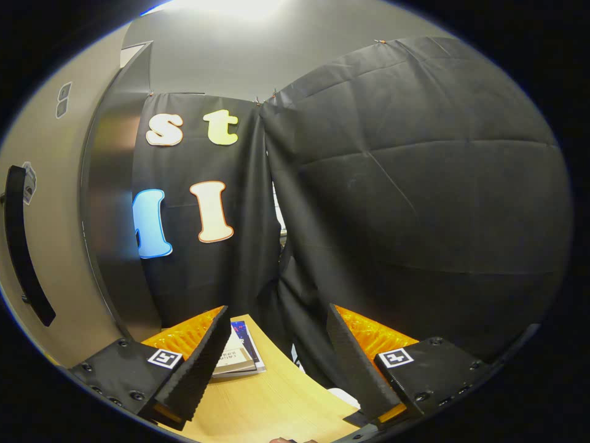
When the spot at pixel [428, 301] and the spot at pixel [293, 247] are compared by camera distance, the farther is the spot at pixel [293, 247].
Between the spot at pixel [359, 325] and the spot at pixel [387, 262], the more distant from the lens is the spot at pixel [387, 262].
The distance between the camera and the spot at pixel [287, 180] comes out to 0.932 m.
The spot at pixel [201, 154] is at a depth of 0.863 m.
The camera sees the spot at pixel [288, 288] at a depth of 0.961 m.
